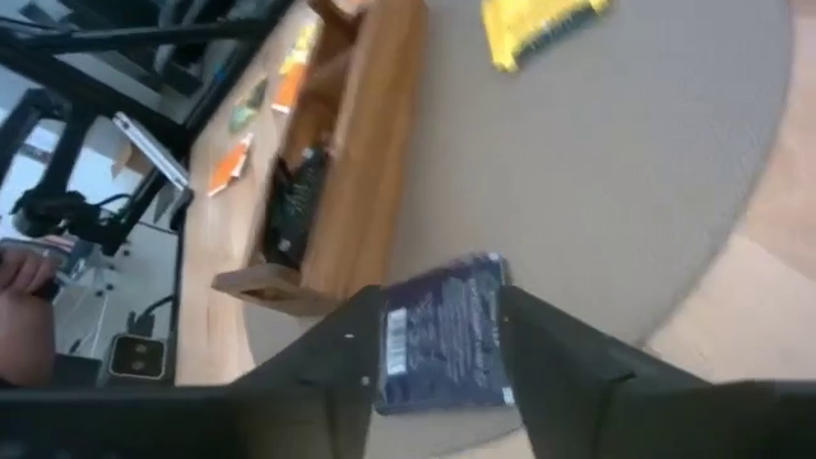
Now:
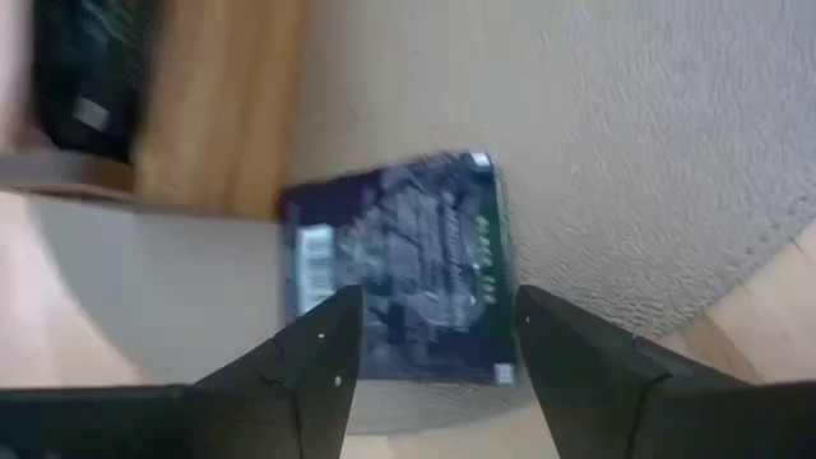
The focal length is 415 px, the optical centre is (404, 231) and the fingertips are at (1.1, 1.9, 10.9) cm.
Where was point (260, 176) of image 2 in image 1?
[368, 280]
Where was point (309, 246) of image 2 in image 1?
[393, 322]
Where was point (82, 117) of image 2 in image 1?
[280, 247]
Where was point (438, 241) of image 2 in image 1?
[466, 311]
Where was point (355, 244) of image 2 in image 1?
[419, 317]
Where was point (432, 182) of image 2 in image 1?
[465, 274]
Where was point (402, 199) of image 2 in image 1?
[447, 286]
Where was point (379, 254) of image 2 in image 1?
[432, 322]
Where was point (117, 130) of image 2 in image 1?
[295, 254]
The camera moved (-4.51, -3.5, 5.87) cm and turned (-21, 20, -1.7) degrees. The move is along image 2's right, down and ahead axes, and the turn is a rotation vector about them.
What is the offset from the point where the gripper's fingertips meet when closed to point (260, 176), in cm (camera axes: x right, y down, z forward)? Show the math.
Same point in image 1: (368, 280)
Lens distortion: small
Corrected for the turn = (368, 280) rotated by (21, -20, 1.7) degrees = (207, 117)
Disparity in y = 117 − 176 = -59 px
Pixels from centre = 117 − 231 = -114 px
Depth = (focal length × move down − pixels from centre × move ahead) ÷ disparity = (415 × (-3.5) − (-114) × 5.87) ÷ (-59) = (-1452.5 − (-669.18)) ÷ (-59) = -783.32 ÷ (-59) = 13.3 cm
Right of the camera = (x − centre x) × depth ÷ focal length = (260 − 404) × 13.3 ÷ 415 = -4.6 cm
Down from the camera = (y − centre y) × depth ÷ focal length = (176 − 231) × 13.3 ÷ 415 = -1.8 cm
Offset = (right, down, depth) − fingertips = (-4.6, -1.8, 13.3) − (1.1, 1.9, 10.9) = (-5.7, -3.7, 2.4) cm
Between the fingers? no
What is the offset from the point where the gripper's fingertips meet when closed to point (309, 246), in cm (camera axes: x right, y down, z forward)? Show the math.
Same point in image 1: (393, 322)
Lens distortion: small
Corrected for the turn = (393, 322) rotated by (21, -20, 1.7) degrees = (239, 165)
Disparity in y = 165 − 246 = -81 px
Pixels from centre = 165 − 231 = -66 px
Depth = (focal length × move down − pixels from centre × move ahead) ÷ disparity = (415 × (-3.5) − (-66) × 5.87) ÷ (-81) = (-1452.5 − (-387.42)) ÷ (-81) = -1065.08 ÷ (-81) = 13.1 cm
Right of the camera = (x − centre x) × depth ÷ focal length = (309 − 404) × 13.1 ÷ 415 = -3.0 cm
Down from the camera = (y − centre y) × depth ÷ focal length = (246 − 231) × 13.1 ÷ 415 = 0.5 cm
Offset = (right, down, depth) − fingertips = (-3.0, 0.5, 13.1) − (1.1, 1.9, 10.9) = (-4.1, -1.4, 2.2) cm
Between the fingers? no
